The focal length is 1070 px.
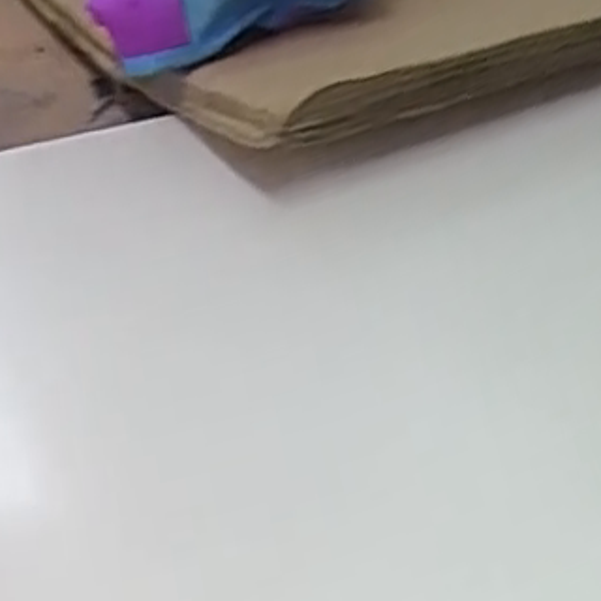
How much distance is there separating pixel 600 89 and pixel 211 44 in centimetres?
20.4

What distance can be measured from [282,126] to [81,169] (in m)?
0.116

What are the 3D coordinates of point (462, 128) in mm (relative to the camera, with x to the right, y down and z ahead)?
(80, -85, 543)

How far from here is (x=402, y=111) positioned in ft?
1.692

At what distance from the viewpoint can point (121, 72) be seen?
650 mm

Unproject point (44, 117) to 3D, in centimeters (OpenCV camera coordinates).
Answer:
(-16.6, -11.8, 68.9)

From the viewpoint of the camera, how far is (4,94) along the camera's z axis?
2.304 feet

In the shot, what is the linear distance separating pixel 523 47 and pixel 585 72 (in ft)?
0.157

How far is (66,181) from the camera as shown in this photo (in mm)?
539

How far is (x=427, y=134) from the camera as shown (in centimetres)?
53.6

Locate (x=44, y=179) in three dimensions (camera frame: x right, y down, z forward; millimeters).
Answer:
(-132, -62, 547)

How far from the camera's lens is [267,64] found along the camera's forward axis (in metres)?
0.585

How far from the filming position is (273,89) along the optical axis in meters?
0.584

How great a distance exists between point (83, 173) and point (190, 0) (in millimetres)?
121

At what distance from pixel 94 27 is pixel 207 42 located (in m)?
0.063

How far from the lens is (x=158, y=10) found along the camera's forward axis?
0.582m

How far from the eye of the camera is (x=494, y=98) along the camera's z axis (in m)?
0.543

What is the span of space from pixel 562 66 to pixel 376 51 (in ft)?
0.387
